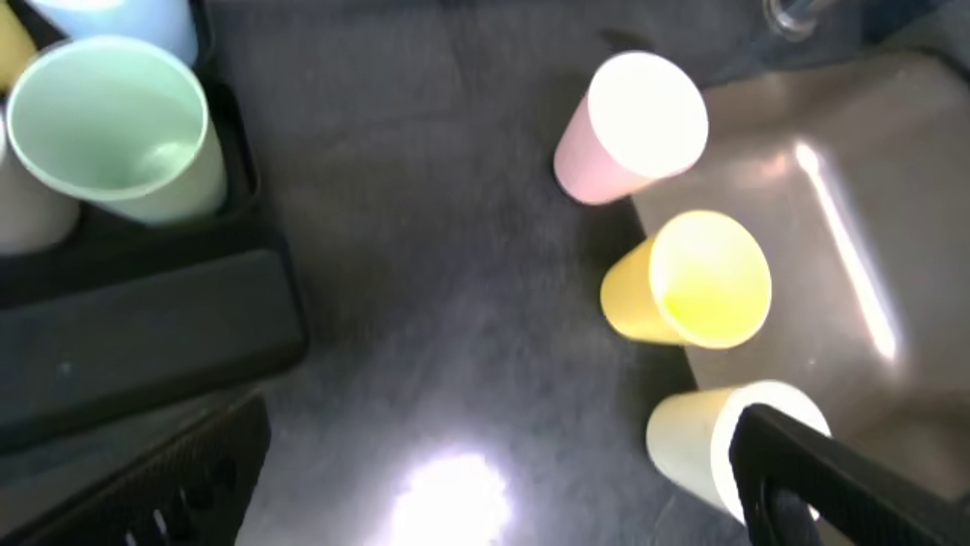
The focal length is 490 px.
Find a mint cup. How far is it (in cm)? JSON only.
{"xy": [112, 129], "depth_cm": 25.5}
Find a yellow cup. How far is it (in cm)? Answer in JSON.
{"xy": [690, 281], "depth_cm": 31.0}
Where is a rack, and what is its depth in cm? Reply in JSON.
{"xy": [137, 317], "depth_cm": 27.7}
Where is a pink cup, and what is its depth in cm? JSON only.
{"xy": [629, 129], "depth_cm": 29.8}
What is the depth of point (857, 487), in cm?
6.6
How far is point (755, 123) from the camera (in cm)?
41.5
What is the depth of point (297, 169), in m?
0.32
